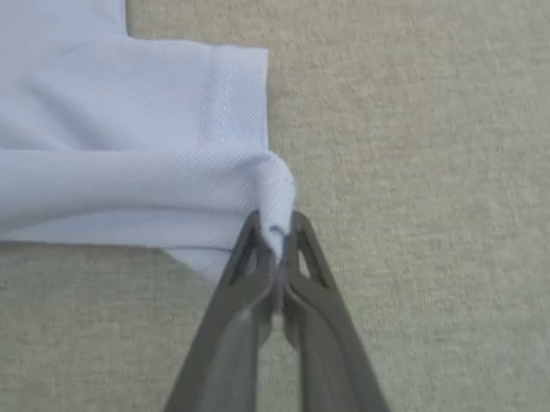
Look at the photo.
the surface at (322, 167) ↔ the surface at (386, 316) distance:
6 cm
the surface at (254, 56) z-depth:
16 cm
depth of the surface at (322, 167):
16 cm
